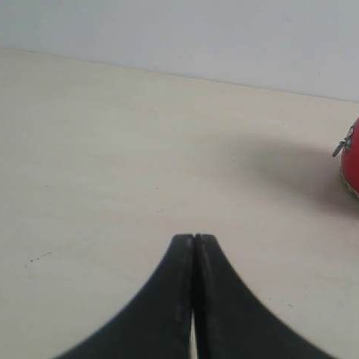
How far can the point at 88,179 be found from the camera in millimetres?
413

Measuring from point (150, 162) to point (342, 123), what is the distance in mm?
349

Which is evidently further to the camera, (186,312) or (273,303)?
(273,303)

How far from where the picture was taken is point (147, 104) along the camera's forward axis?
571mm

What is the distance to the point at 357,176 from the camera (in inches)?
16.75

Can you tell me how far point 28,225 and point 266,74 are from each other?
0.49 meters

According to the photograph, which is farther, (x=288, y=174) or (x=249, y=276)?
(x=288, y=174)

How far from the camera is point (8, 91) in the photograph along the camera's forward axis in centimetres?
54.7

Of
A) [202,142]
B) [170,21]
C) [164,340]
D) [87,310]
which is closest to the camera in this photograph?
[164,340]

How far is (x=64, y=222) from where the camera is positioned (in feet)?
1.18

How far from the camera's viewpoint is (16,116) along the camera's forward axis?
49.5 centimetres

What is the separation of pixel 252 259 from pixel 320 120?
34.8 cm

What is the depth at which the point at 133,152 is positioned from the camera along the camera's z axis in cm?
46.4

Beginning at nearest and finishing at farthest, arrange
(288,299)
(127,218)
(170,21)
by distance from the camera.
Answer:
1. (288,299)
2. (127,218)
3. (170,21)

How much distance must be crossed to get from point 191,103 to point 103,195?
262mm

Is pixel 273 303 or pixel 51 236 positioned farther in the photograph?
pixel 51 236

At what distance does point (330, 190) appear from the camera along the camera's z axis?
45.3cm

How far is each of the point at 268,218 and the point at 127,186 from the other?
0.523 ft

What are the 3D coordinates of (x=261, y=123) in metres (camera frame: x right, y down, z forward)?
(0.128, -0.087, 0.569)

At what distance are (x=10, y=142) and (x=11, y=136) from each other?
1.3 cm

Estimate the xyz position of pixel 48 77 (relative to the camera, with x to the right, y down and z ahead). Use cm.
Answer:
(-20.9, -16.4, 59.6)

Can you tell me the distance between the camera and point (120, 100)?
56.8 centimetres

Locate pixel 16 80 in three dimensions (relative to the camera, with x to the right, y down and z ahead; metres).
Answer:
(-0.250, -0.153, 0.575)
